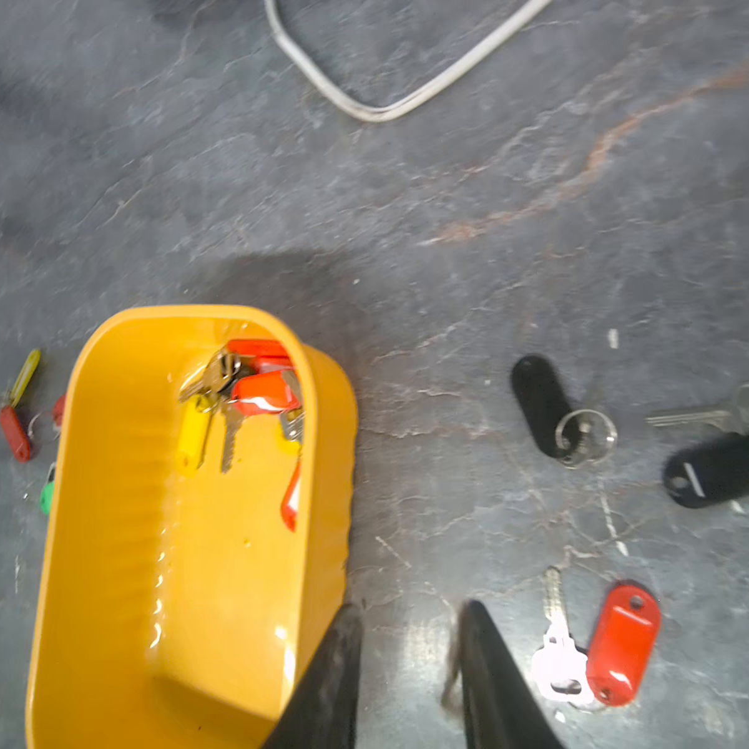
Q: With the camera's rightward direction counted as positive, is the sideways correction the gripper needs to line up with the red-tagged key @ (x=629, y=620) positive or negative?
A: positive
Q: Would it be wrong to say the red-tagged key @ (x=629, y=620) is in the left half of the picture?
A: yes
